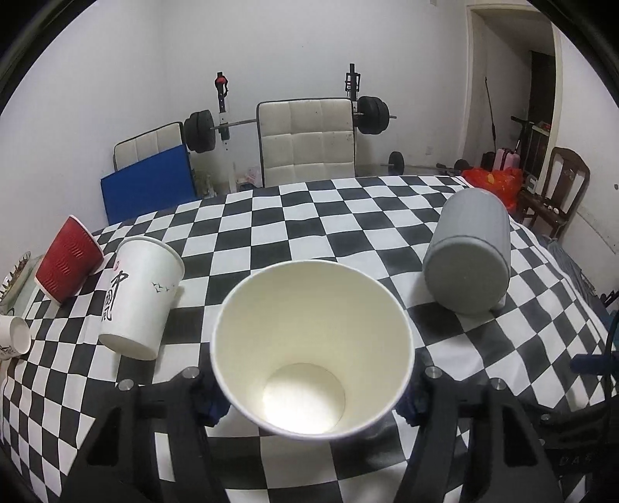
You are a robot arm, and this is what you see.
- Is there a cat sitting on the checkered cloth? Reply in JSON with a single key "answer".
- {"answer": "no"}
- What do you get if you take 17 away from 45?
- Taking 17 away from 45 leaves 28.
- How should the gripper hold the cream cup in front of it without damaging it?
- Grip it gently around the sides with just enough force to keep it from slipping, so it doesn't get crushed.
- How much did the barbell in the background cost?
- Can't tell from the photo.
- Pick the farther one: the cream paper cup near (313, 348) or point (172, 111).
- Between point (172, 111) and the cream paper cup near (313, 348), the one that lies farther from the camera is point (172, 111).
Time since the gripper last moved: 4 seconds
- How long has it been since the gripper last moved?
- 4 seconds
